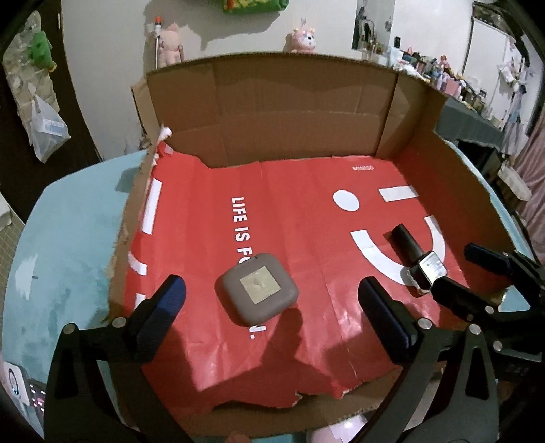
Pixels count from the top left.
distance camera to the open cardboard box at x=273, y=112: 0.210 m
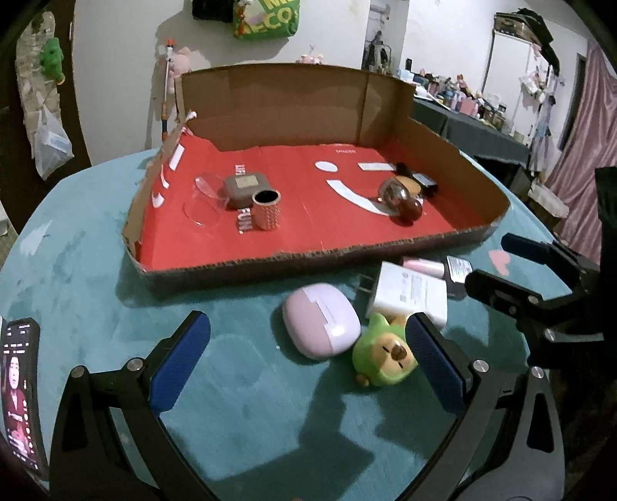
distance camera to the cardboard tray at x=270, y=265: 0.153 m
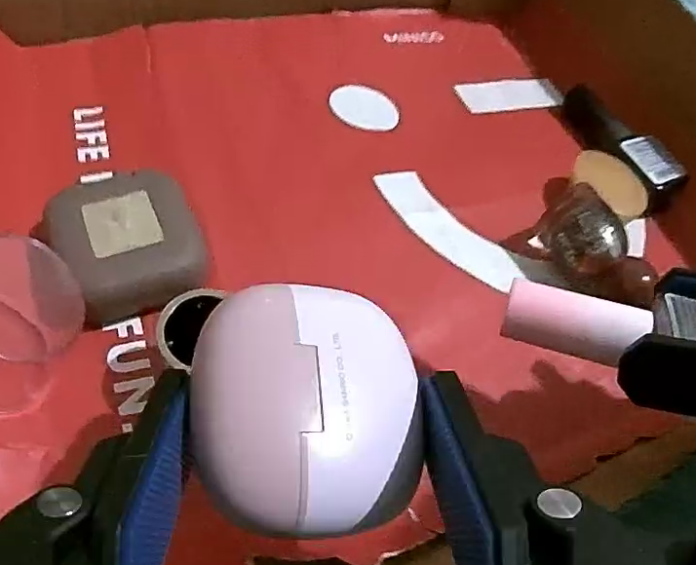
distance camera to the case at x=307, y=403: 0.100 m
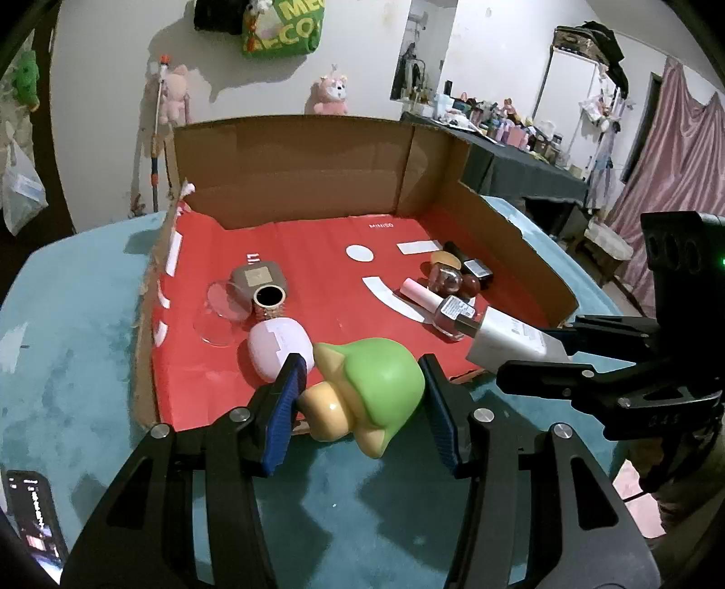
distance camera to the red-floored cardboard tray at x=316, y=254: 0.305 m
